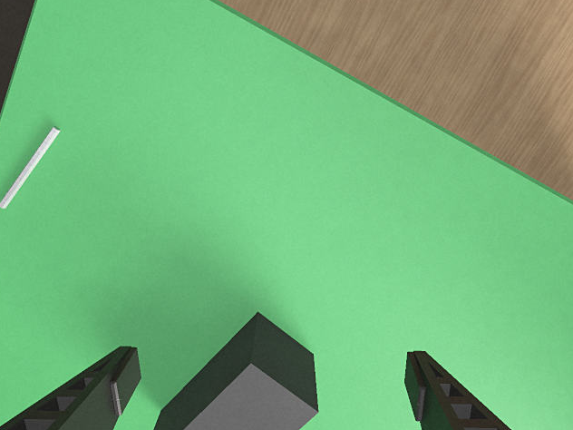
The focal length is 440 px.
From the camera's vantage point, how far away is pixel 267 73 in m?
0.209

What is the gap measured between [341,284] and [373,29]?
78.2cm

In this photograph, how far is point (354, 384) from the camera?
0.864 feet

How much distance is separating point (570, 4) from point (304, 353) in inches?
38.52

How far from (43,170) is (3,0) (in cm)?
67.4

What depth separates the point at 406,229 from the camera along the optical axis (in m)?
0.233

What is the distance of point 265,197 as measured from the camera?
0.228m

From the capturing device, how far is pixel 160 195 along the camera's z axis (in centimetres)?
22.8

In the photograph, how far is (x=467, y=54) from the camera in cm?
90.1

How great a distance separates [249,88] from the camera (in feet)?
0.692

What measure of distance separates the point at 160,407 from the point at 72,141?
0.165 m

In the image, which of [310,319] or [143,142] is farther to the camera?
[310,319]

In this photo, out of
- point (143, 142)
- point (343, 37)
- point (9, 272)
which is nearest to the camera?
point (143, 142)

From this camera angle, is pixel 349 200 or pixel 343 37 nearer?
pixel 349 200

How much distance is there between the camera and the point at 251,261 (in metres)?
0.239

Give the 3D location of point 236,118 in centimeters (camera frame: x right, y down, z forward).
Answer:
(-2.5, -4.7, 21.5)

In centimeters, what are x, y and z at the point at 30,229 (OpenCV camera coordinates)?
(-13.5, 0.7, 23.4)

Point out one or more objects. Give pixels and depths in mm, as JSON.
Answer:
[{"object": "block", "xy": [239, 401], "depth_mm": 211}]
